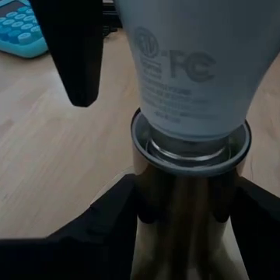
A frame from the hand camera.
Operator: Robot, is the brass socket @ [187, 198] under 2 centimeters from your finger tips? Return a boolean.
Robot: false
